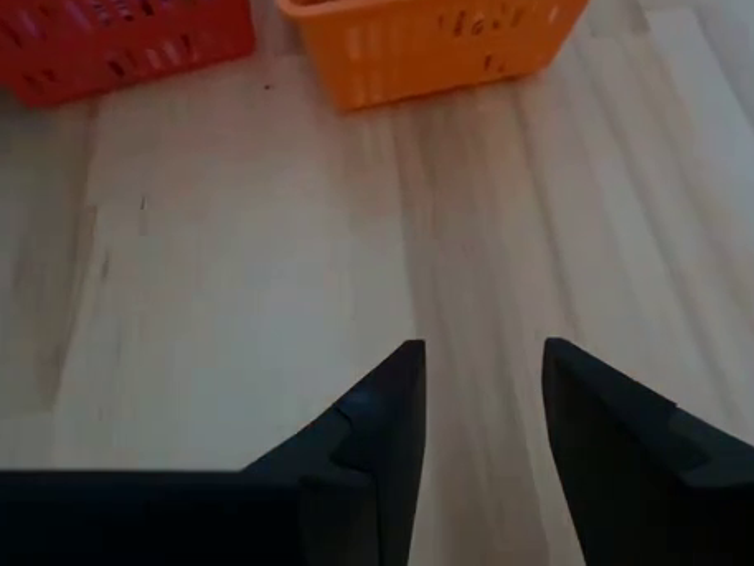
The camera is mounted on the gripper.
Q: Going 4 centimetres along the direction the fingers point: short of the orange tray @ (x=426, y=32) still? True or false?
A: True.
Q: If I wanted my jaws lined up with the orange tray @ (x=426, y=32), how far would I slide sideways?
A: Looks like 1.4 centimetres left.
